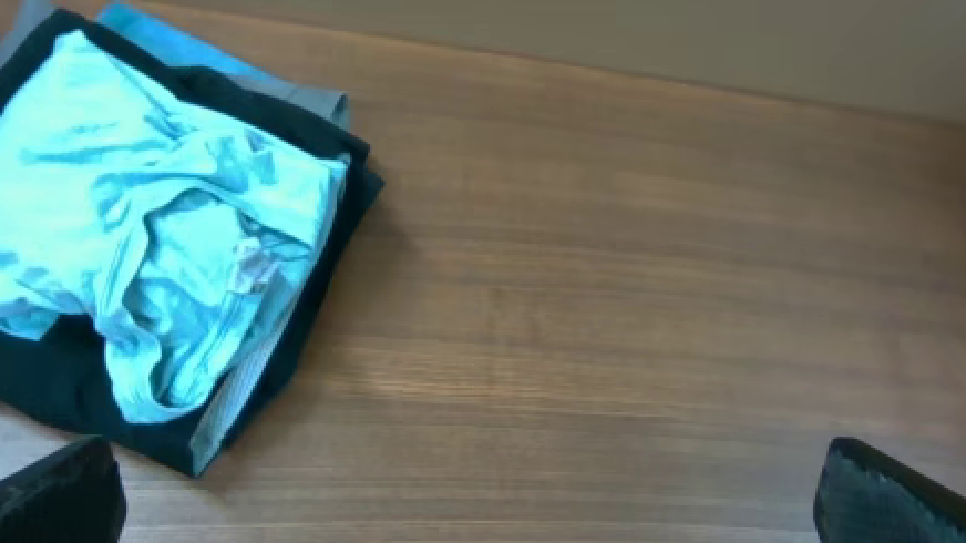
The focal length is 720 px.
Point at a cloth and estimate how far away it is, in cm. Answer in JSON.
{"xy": [43, 375], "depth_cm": 42.2}
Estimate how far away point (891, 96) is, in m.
0.802
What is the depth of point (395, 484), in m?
0.496
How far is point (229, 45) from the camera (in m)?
0.679
